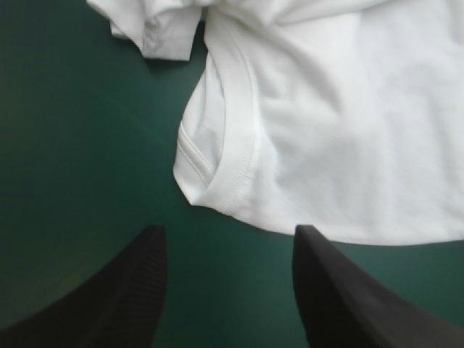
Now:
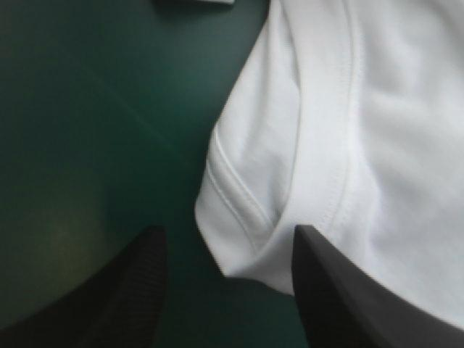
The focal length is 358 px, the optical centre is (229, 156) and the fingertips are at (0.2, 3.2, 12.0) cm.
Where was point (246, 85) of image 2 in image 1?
[195, 99]
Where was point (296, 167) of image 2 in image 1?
[225, 138]
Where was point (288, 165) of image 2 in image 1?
[220, 137]
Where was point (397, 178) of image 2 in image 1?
[282, 141]
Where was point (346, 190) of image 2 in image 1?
[254, 149]
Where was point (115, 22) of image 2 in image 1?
[126, 73]
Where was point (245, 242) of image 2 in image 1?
[200, 182]
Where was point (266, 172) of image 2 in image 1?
[208, 141]
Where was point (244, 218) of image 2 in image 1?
[198, 168]
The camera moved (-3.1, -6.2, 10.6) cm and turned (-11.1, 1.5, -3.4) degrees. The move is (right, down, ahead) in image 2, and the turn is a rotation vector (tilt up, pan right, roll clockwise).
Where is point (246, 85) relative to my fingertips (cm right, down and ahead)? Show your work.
In image 1: (195, 99)
Lens distortion: small
With the camera's turn undone = (195, 99) rotated by (11.1, -1.5, 3.4) degrees = (189, 22)
Parallax in y = 22 - 85 = -63 px
Pixels from centre = 22 - 156 = -134 px
Depth = (focal length · move down - pixels from centre · move ahead) / parallax = (358 · (-6.2) - (-134) · 10.6) / (-63) = (-2219.6 - (-1420.4)) / (-63) = -799.2 / (-63) = 12.7 cm
Right of the camera = (x - centre x) · depth / focal length = (246 - 229) · 12.7 / 358 = 0.6 cm
Down from the camera = (y - centre y) · depth / focal length = (85 - 156) · 12.7 / 358 = -2.5 cm
From the fingertips = (right, down, depth) - fingertips = (0.6, -2.5, 12.7) - (0.2, 3.2, 12.0) = (0.4, -5.7, 0.7) cm
Would closing now pinch that exact spot? no
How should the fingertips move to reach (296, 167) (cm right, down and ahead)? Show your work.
In image 1: (225, 138)
Lens distortion: small
With the camera's turn undone = (225, 138) rotated by (11.1, -1.5, 3.4) degrees = (219, 66)
Parallax in y = 66 - 167 = -101 px
Pixels from centre = 66 - 156 = -90 px
Depth = (focal length · move down - pixels from centre · move ahead) / parallax = (358 · (-6.2) - (-90) · 10.6) / (-101) = (-2219.6 - (-954)) / (-101) = -1265.6 / (-101) = 12.5 cm
Right of the camera = (x - centre x) · depth / focal length = (296 - 229) · 12.5 / 358 = 2.3 cm
Down from the camera = (y - centre y) · depth / focal length = (167 - 156) · 12.5 / 358 = 0.4 cm
From the fingertips = (right, down, depth) - fingertips = (2.3, 0.4, 12.5) - (0.2, 3.2, 12.0) = (2.1, -2.8, 0.5) cm
Would closing now pinch that exact spot? no
